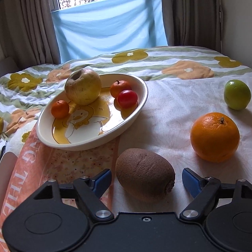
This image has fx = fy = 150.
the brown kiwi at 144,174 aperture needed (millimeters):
62
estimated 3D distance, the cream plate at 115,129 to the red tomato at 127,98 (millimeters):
77
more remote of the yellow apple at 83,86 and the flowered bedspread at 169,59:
flowered bedspread
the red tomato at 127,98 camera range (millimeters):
226
